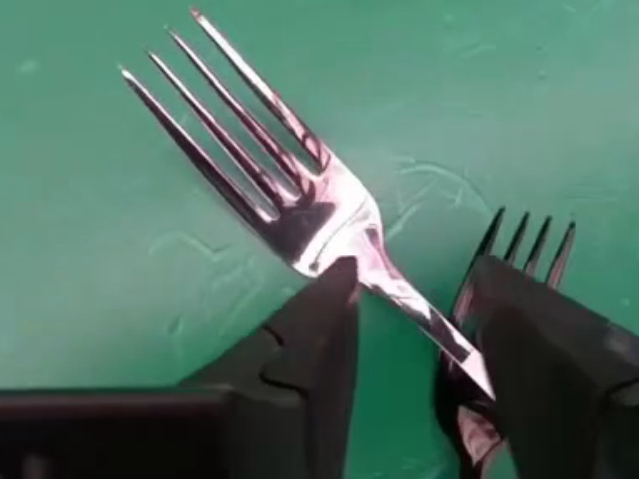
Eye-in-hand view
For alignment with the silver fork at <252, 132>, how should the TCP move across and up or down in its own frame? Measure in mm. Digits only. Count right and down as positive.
[-39, -22]
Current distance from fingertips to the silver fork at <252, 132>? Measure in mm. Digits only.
57
